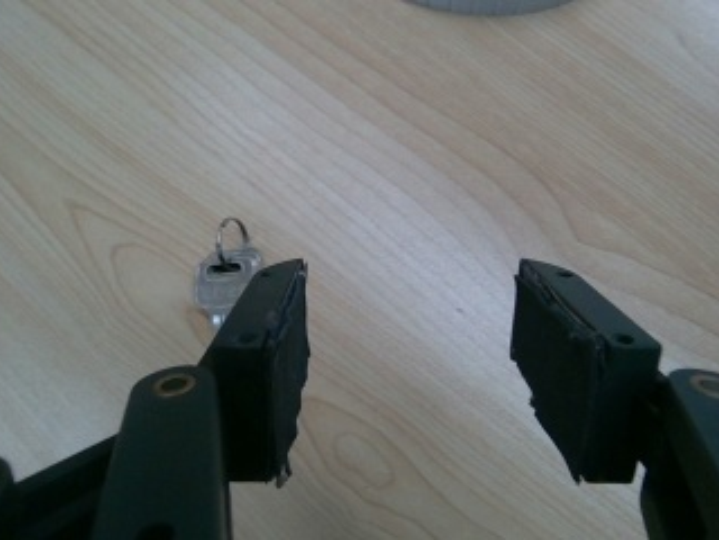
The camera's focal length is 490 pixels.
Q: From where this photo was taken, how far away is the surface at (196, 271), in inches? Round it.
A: 8 inches
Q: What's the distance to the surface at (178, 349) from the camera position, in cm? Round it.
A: 19 centimetres
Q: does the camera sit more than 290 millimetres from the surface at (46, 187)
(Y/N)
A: N
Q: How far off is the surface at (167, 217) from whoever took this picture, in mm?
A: 206 millimetres
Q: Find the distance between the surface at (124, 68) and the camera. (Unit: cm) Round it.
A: 23 centimetres
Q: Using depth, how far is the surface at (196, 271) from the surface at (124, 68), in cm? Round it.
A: 11 centimetres
